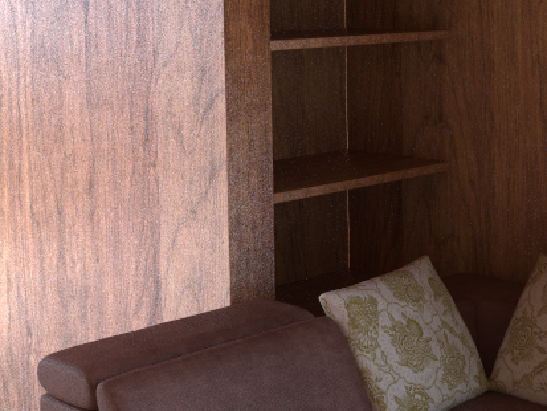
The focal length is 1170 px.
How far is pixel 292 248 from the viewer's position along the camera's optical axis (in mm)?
3567

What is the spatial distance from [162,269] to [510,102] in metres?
1.04

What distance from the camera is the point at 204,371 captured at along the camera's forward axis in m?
2.39

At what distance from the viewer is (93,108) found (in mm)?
3190

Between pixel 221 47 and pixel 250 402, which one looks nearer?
pixel 250 402

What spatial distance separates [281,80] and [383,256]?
0.64 m

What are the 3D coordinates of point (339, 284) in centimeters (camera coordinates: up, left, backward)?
(-23, -20, -354)

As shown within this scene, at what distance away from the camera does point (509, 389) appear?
2812mm

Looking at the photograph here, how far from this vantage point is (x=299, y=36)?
121 inches

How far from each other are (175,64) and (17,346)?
1.21 m

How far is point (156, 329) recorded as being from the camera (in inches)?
101

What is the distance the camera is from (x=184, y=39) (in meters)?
2.86

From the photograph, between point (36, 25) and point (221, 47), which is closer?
point (221, 47)

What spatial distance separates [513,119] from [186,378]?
51.4 inches

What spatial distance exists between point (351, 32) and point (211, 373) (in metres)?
1.24

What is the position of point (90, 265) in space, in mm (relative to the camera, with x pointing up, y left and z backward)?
(-164, 505, -3302)

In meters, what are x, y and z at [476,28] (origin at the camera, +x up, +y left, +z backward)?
(0.49, -0.57, -3.24)

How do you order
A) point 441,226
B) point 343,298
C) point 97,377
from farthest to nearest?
point 441,226 → point 343,298 → point 97,377

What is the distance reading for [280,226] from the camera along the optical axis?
3522 mm

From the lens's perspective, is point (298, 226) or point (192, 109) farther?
point (298, 226)

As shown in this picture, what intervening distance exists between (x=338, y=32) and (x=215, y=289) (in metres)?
0.85

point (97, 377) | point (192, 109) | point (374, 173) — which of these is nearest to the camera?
point (97, 377)

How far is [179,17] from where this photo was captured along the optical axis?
286 centimetres
